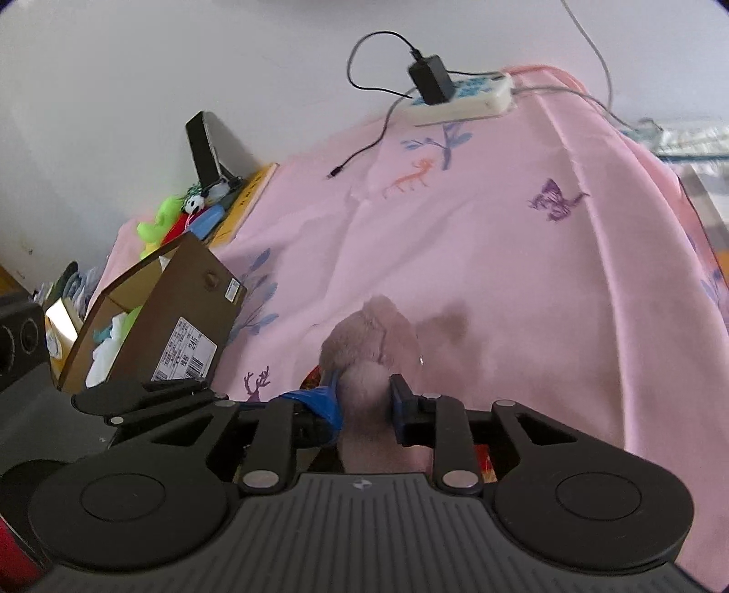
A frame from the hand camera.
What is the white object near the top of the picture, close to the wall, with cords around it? a power strip
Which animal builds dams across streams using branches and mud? a beaver
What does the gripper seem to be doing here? grasping a fuzzy plush toy
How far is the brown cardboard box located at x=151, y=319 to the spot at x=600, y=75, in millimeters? 757
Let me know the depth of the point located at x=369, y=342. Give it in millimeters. 142
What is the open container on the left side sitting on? a pink patterned cloth
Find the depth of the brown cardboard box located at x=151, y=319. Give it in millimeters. 289
